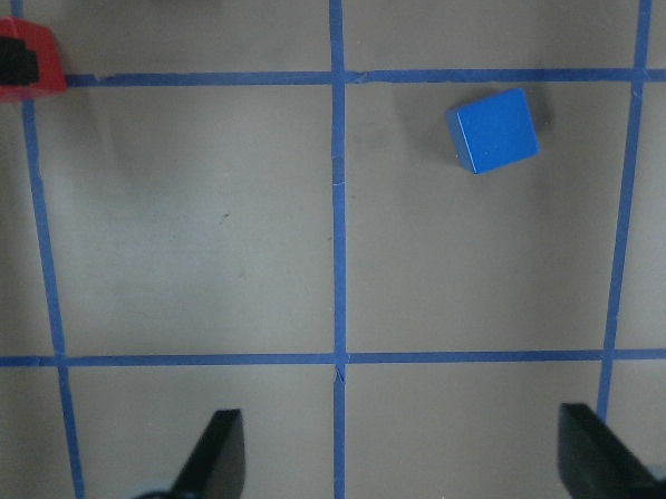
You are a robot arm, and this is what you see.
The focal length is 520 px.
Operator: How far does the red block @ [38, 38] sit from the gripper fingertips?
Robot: 384 mm
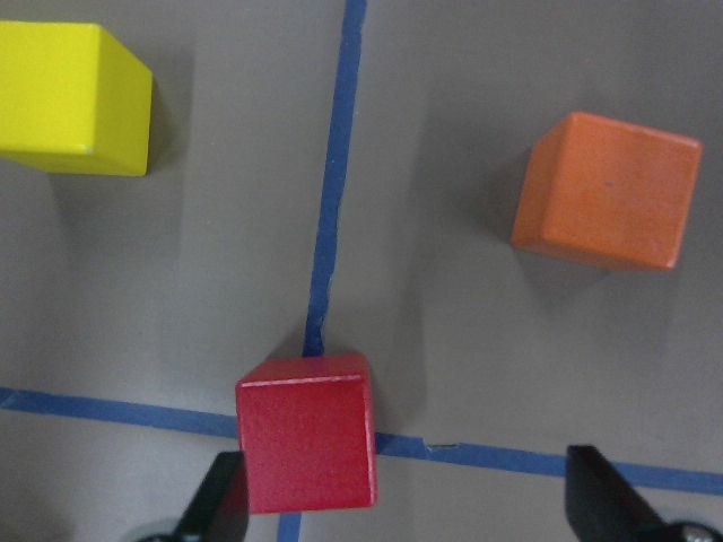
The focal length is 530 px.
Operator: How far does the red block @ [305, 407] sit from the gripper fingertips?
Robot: 47 mm
